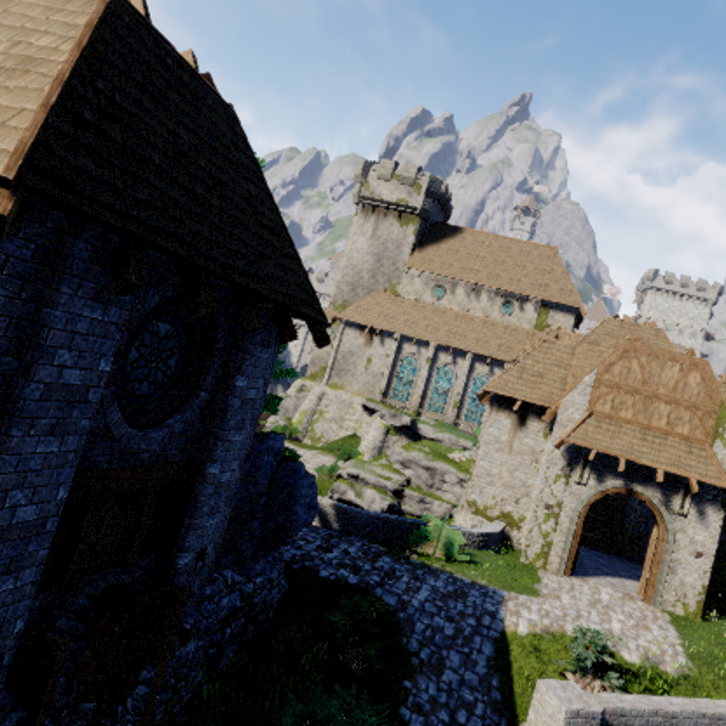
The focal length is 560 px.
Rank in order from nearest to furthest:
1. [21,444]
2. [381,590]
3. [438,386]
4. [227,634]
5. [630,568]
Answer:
[21,444] → [227,634] → [381,590] → [630,568] → [438,386]

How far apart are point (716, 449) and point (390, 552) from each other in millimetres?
12213

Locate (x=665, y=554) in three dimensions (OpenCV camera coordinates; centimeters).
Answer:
(1081, 680, 1897)

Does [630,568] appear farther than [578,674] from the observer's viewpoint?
Yes

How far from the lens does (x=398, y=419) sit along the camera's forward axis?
38.5 m

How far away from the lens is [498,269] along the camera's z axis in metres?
46.5

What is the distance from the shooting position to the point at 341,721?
10.0 m

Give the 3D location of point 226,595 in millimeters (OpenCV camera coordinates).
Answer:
(-2507, 4393, 11153)

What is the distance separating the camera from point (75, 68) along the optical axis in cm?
620

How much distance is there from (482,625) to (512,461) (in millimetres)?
10256

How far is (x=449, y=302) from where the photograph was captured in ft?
154

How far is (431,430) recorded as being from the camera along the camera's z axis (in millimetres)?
38531

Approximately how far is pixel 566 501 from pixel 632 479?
8.41 ft

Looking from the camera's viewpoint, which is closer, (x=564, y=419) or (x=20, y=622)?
(x=20, y=622)

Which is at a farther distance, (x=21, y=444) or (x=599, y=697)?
(x=599, y=697)

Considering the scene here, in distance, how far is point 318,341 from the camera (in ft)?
37.5

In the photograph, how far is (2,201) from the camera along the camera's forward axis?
15.6 ft

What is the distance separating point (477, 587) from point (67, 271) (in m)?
14.5

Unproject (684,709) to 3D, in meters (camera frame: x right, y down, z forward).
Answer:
(7.21, 7.73, 11.98)

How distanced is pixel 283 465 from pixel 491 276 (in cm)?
3599

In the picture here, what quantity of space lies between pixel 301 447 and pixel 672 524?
26114mm

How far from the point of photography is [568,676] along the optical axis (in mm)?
13298

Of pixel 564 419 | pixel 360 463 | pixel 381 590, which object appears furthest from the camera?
pixel 360 463
